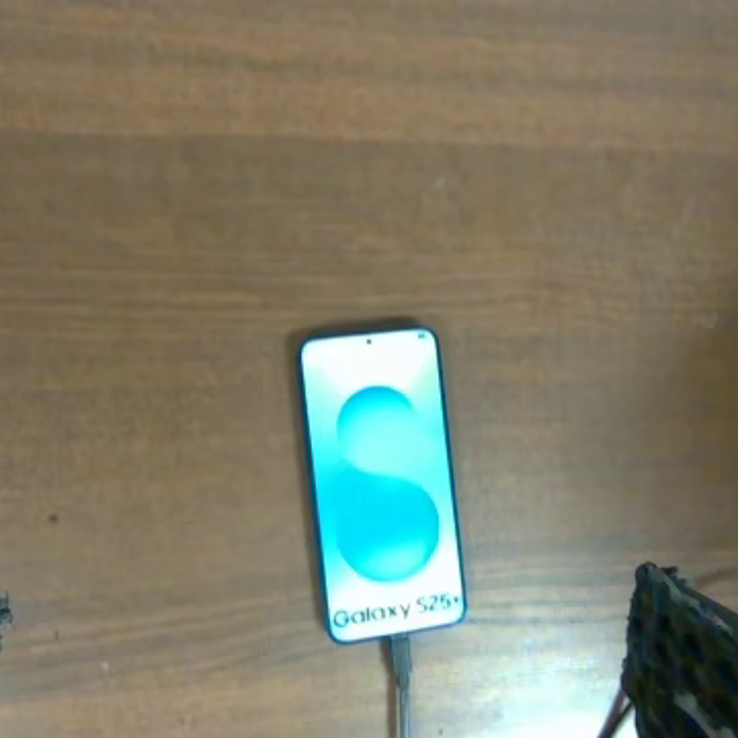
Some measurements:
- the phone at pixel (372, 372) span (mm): 157
